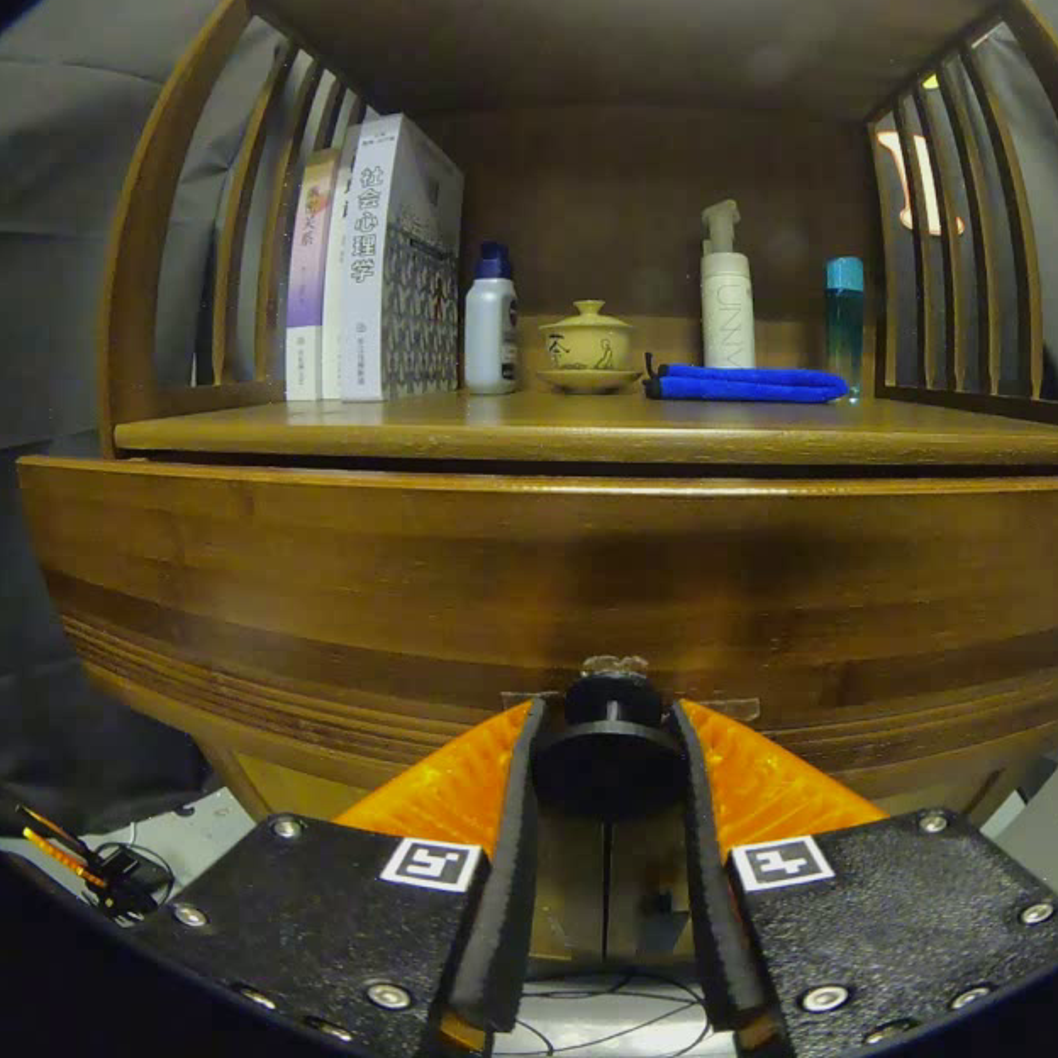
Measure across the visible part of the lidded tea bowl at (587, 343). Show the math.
True size ≈ 6.8 cm
Opposite edges: (543, 346), (631, 346)
Size in the image = 631 - 543 = 88 px
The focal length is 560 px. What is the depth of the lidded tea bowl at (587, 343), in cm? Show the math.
Depth = focal length · true size / size in the image = 560 · 6.8 / 88 = 43.3 cm
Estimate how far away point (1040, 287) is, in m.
0.266
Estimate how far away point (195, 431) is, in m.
0.206
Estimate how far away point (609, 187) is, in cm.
49.6
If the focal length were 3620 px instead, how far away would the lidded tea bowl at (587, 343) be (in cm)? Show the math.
Depth = focal length · true size / size in the image = 3620 · 6.8 / 88 = 279.7 cm
